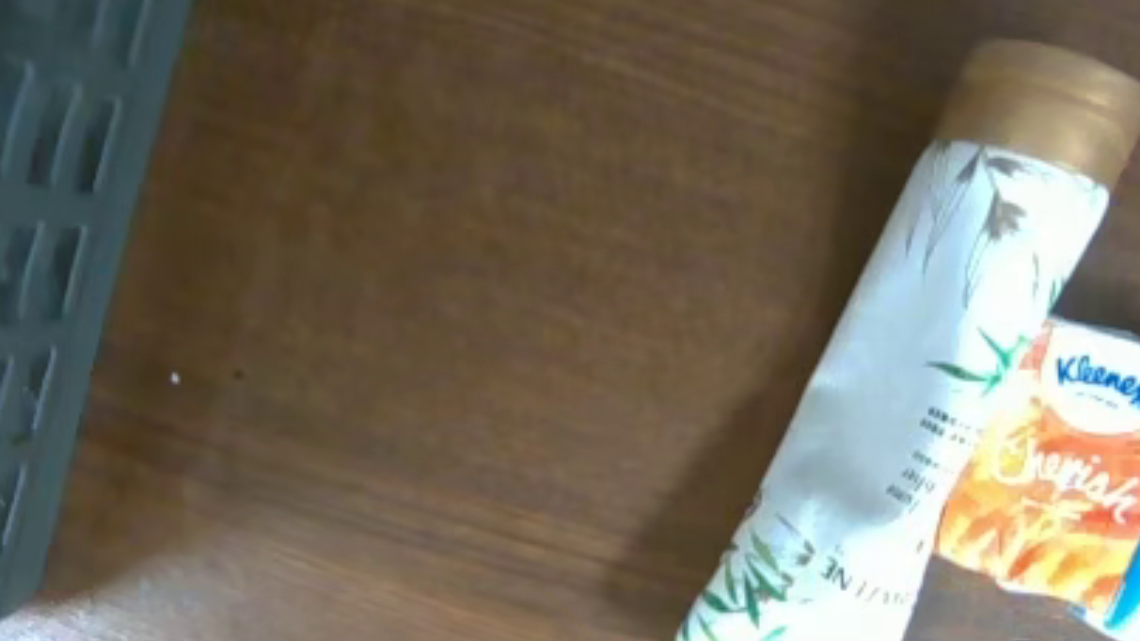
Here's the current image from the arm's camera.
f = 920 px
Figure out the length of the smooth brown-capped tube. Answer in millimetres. 49 millimeters
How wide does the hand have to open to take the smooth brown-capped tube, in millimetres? 28 millimeters
